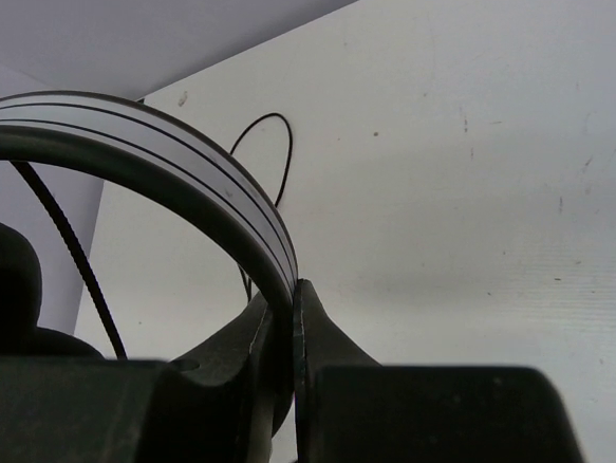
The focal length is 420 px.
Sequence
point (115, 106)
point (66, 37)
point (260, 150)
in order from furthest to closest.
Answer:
point (66, 37) → point (260, 150) → point (115, 106)

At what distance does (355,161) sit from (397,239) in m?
0.125

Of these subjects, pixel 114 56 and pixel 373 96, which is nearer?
pixel 373 96

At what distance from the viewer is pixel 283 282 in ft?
0.373

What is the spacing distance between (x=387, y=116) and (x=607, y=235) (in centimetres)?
27.4

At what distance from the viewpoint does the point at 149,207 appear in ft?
2.665

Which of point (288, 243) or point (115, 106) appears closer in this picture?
point (115, 106)

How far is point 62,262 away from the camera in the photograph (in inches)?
35.59

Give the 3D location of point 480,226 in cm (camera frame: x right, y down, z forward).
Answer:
(17.5, -0.5, 42.0)

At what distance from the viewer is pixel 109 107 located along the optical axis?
0.336 ft

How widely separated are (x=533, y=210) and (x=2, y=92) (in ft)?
3.215

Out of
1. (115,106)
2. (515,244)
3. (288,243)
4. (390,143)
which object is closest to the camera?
(115,106)

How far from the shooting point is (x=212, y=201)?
9.6cm

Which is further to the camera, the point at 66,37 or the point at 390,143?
the point at 66,37

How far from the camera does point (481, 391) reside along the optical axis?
33 millimetres

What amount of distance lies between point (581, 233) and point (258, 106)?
0.497m

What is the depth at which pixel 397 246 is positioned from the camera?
47.0cm

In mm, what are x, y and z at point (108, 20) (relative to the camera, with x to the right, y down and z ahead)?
(-338, -357, 703)

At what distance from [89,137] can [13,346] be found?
10.0 cm

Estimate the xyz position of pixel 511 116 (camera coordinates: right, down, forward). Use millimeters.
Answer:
(210, -118, 428)

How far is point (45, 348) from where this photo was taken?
0.512ft

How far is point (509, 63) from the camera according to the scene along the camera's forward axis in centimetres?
44.3

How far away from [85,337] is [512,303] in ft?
2.681
